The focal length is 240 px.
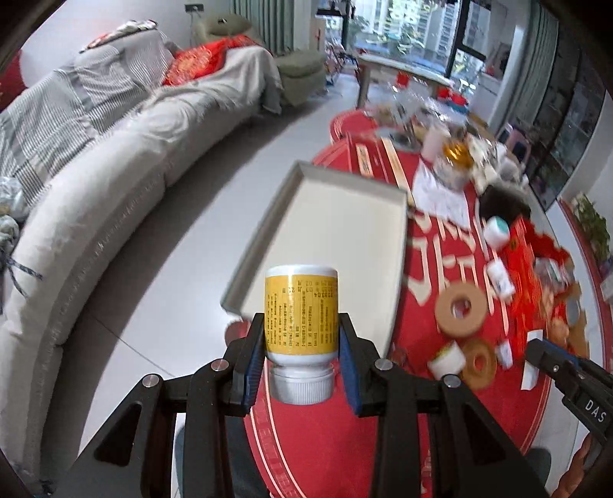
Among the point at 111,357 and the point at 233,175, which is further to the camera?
the point at 233,175

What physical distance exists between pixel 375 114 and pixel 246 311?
86.7 cm

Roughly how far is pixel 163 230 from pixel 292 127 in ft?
3.775

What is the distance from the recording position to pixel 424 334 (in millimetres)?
295

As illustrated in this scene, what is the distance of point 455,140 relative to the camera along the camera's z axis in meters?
0.528

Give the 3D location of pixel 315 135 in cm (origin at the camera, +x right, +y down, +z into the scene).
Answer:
(10.0, -86.2, 144.2)

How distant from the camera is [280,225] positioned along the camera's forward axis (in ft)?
1.226

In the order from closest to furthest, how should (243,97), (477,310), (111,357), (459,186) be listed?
1. (477,310)
2. (459,186)
3. (111,357)
4. (243,97)

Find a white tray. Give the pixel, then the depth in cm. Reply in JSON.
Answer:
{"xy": [345, 245], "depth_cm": 35.6}

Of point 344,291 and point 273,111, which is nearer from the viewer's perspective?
point 344,291

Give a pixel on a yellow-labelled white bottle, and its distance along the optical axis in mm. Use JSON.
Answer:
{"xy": [301, 310], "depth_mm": 94}

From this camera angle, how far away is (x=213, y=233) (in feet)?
3.069

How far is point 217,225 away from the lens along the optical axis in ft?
3.144

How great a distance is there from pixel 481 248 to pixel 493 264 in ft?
0.237

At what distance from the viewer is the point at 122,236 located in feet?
2.234

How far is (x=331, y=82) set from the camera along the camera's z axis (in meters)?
2.319

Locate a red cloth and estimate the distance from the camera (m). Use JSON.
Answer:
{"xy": [418, 325], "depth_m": 0.303}

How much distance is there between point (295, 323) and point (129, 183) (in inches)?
32.83

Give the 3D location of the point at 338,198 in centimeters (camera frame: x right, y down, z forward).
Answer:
(6.6, -11.3, 40.6)

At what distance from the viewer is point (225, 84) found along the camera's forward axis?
0.915m
